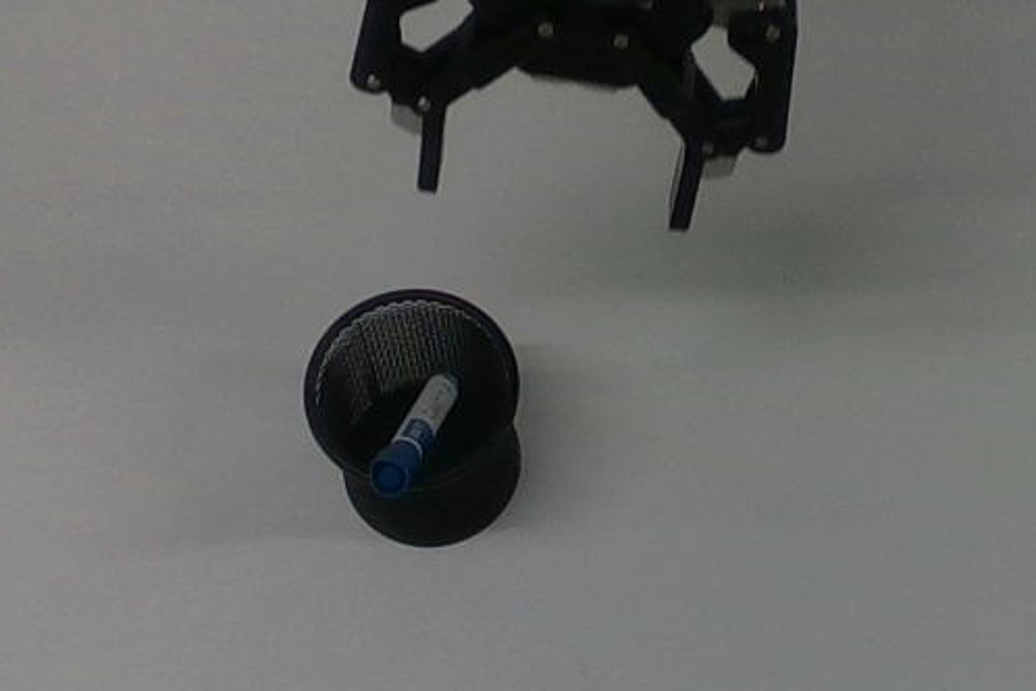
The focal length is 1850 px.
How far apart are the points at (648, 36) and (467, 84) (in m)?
0.064
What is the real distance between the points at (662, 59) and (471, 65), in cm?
6.4
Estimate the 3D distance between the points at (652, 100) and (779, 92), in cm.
4.3
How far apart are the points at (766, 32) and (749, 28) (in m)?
0.010
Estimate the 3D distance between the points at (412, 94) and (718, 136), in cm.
10.7
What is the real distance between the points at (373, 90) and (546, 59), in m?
0.061
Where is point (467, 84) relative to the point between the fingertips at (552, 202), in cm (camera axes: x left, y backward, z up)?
2.5, 5.5, 3.8
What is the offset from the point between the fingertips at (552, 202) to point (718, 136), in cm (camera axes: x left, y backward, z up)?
-6.1, 3.2, 2.2
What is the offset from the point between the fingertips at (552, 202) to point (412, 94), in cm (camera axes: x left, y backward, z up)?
4.5, 4.5, 3.6
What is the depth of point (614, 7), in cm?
61.1
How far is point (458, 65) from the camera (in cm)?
62.3
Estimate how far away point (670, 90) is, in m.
0.625
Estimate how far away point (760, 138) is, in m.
0.643
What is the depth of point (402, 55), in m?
0.645
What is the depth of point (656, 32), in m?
0.617
